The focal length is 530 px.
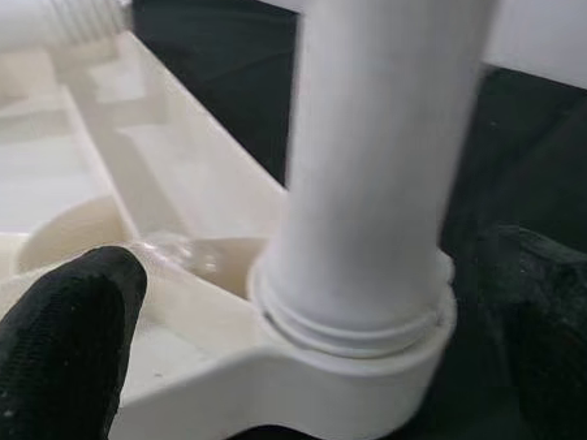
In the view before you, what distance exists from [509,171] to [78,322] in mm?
247

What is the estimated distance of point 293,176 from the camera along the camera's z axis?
12.4 centimetres

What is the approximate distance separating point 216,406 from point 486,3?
112 millimetres

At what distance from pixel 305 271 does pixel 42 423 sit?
0.253 ft

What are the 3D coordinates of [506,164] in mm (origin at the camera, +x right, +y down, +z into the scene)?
(110, -29, 278)

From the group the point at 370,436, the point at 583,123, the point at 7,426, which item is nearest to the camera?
the point at 7,426

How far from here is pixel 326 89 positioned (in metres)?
0.105

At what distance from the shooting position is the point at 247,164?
0.655 ft

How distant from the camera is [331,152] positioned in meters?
0.111

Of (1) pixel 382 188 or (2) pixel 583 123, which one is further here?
(2) pixel 583 123

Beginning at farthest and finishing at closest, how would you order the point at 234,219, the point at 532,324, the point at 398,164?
the point at 234,219 → the point at 398,164 → the point at 532,324

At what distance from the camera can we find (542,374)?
7.9cm

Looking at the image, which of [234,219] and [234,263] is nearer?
[234,263]

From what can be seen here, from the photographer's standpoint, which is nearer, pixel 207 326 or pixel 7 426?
pixel 7 426

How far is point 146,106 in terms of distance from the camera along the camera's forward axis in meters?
0.310

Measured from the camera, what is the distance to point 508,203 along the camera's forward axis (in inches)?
9.89

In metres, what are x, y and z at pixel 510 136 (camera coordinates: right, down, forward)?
(0.122, -0.047, 0.300)

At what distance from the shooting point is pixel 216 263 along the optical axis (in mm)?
159

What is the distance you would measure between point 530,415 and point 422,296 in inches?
2.11

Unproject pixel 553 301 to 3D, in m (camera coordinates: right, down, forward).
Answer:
(0.036, 0.011, 0.076)

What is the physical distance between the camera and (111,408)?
0.082 metres

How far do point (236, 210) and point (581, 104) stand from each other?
0.235 m
